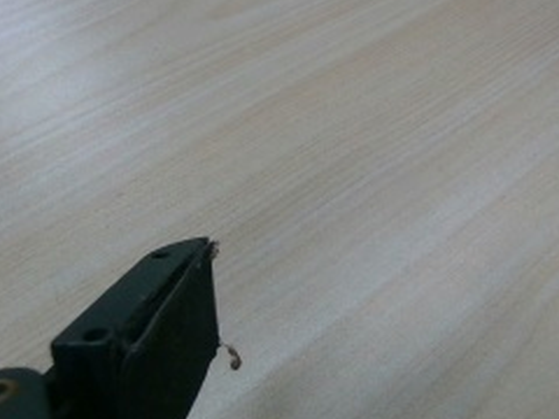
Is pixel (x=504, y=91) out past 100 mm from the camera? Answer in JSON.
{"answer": true}
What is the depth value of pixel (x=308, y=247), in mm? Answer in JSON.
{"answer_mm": 147}
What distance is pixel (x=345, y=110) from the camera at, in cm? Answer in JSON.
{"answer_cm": 17.5}
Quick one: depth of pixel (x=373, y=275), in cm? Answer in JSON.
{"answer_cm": 13.9}
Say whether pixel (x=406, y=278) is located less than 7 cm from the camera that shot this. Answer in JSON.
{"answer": false}
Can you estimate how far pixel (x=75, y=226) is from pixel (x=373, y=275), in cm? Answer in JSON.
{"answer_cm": 8.9}
